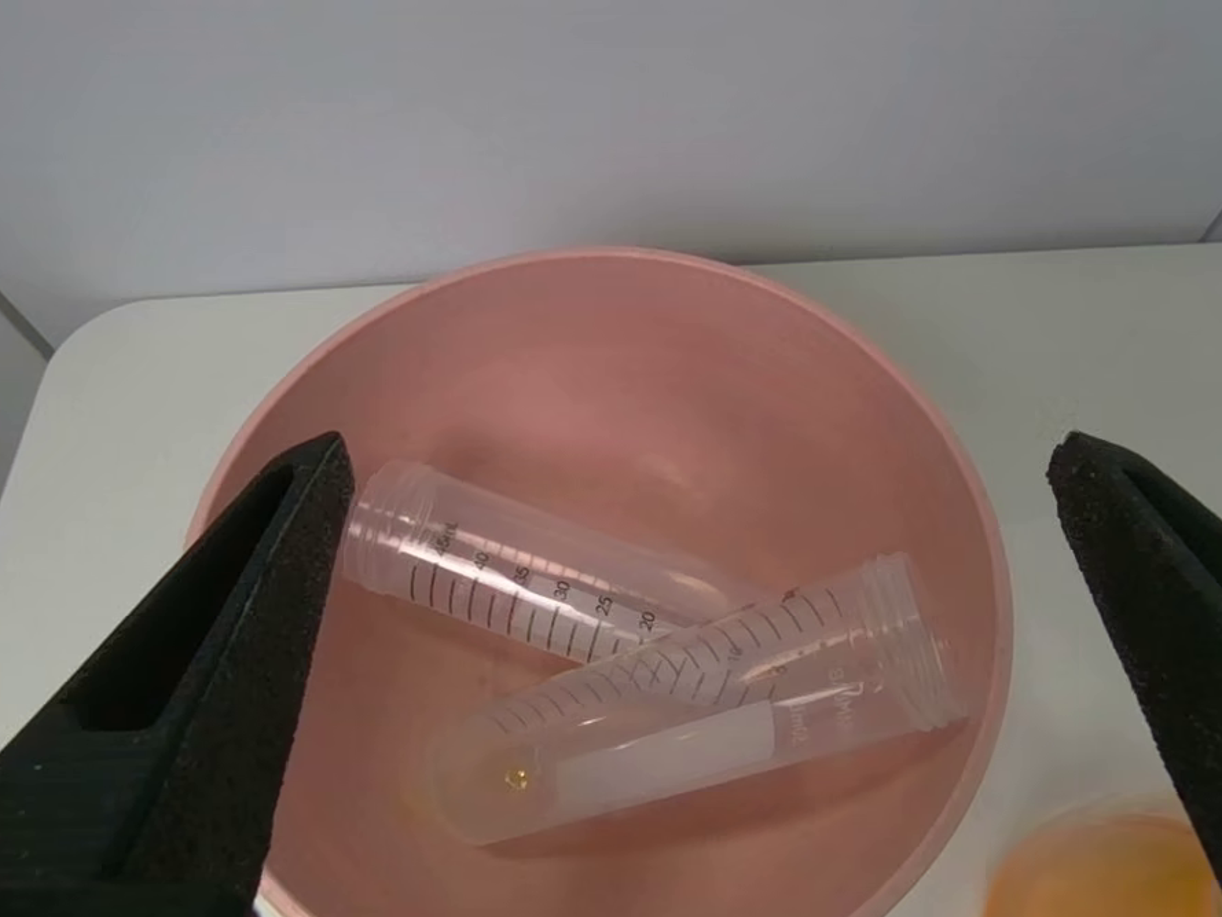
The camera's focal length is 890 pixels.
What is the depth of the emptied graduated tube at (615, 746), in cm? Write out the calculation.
Actual size ≈ 11.2 cm
Edges: (438, 809), (928, 635)
Apparent size = √((928 - 438)² + (809 - 635)²) = 520 px
Distance from the camera = focal length × actual size / apparent size = 890 × 11.2 / 520 = 19.2 cm
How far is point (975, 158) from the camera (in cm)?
26.4
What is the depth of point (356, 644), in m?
0.201
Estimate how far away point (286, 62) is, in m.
0.221
